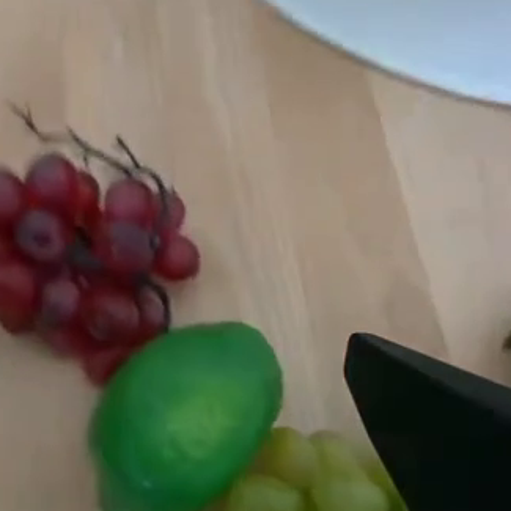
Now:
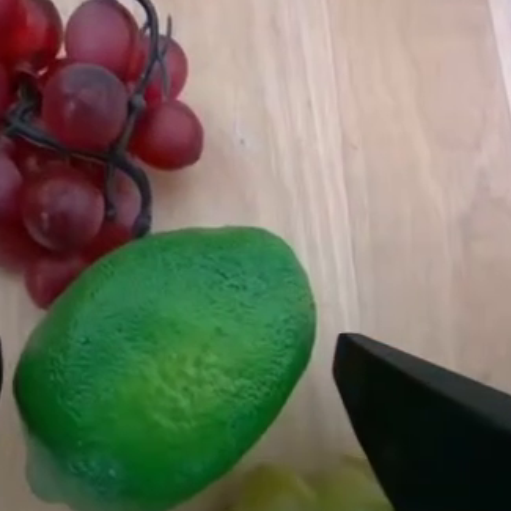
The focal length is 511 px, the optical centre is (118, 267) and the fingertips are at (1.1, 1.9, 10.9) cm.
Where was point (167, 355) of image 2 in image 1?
[192, 405]
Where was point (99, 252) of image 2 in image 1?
[137, 345]
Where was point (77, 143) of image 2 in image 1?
[120, 273]
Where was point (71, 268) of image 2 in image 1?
[115, 354]
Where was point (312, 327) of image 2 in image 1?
[280, 385]
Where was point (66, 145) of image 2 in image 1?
[112, 273]
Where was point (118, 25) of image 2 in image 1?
[141, 195]
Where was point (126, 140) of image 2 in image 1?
[150, 265]
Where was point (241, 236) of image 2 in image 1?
[230, 329]
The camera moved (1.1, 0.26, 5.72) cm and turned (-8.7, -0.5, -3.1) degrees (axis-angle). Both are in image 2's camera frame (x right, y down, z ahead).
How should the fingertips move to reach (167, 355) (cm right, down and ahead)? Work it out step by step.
Same point in image 1: (192, 405)
Lens distortion: small
With the camera's turn undone = (192, 405) rotated by (8.7, 0.5, 3.1) degrees = (189, 328)
Parallax in y = 328 - 355 = -27 px
Pixels from centre = 328 - 267 = 61 px
Depth = (focal length × move down - pixels from centre × move ahead) / parallax = (511 × 0.26 - 61 × 5.72) / (-27) = (132.86 - 348.92) / (-27) = -216.06 / (-27) = 8.0 cm
Right of the camera = (x - centre x) × depth / focal length = (167 - 118) × 8.0 / 511 = 0.8 cm
Down from the camera = (y - centre y) × depth / focal length = (355 - 267) × 8.0 / 511 = 1.4 cm
Offset = (right, down, depth) - fingertips = (0.8, 1.4, 8.0) - (1.1, 1.9, 10.9) = (-0.3, -0.5, -2.9) cm
Would the fingertips close on that exact spot? maybe
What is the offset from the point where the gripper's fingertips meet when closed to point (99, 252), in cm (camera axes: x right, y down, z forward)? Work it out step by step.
Same point in image 1: (137, 345)
Lens distortion: small
With the camera's turn undone = (137, 345) rotated by (8.7, 0.5, 3.1) degrees = (139, 268)
Parallax in x = 139 - 99 = 40 px
Pixels from centre = 139 - 118 = 21 px
Depth = (focal length × move right - pixels from centre × move ahead) / parallax = (511 × 1.1 - 21 × 5.72) / 40 = (562.1 - 120.12) / 40 = 441.98 / 40 = 11.0 cm
Right of the camera = (x - centre x) × depth / focal length = (99 - 118) × 11.0 / 511 = -0.4 cm
Down from the camera = (y - centre y) × depth / focal length = (252 - 267) × 11.0 / 511 = -0.3 cm
Offset = (right, down, depth) - fingertips = (-0.4, -0.3, 11.0) - (1.1, 1.9, 10.9) = (-1.5, -2.2, 0.1) cm
Would the fingertips close on that exact spot? no
